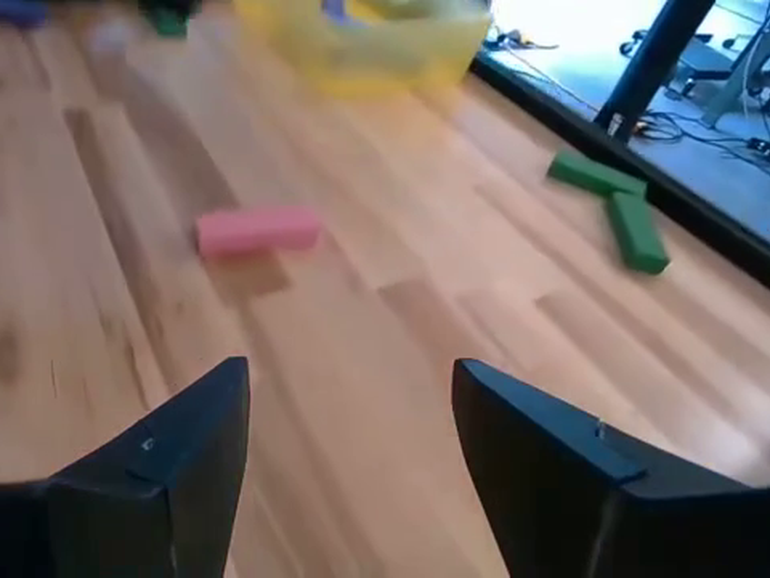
**If you trim the photo inward from its right edge, which gets cut off first, the pink block at [278, 227] or the green block at [645, 257]?
a) the pink block
b) the green block**
b) the green block

**If a spotlight sweeping sideways lit the green block at [645, 257] first and then the pink block at [278, 227], which way was it moving, left or right?
a) right
b) left**
b) left

